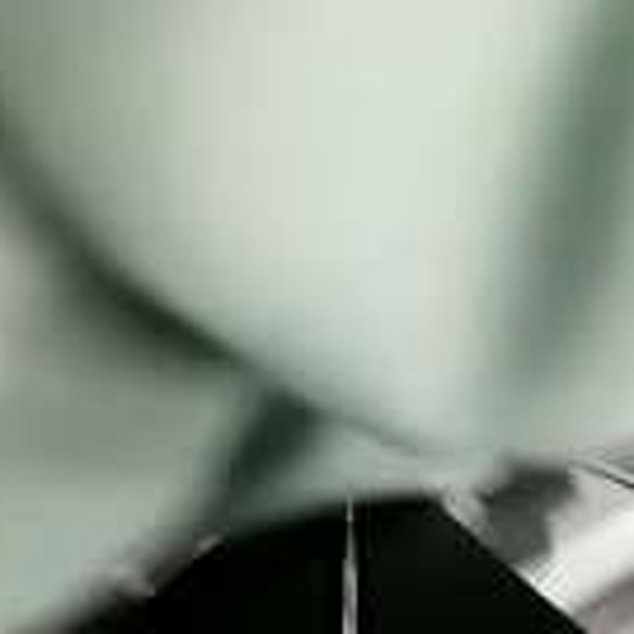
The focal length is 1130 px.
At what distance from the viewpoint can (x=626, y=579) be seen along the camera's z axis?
361 millimetres

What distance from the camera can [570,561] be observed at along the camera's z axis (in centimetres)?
32.2

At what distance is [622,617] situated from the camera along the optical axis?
1.248 feet

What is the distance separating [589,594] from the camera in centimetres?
34.8
